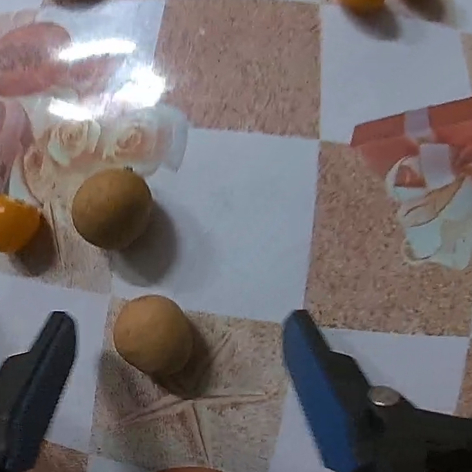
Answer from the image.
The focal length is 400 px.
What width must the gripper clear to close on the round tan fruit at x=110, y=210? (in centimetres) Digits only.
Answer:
2.5
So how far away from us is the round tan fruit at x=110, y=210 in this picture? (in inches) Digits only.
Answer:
4.7
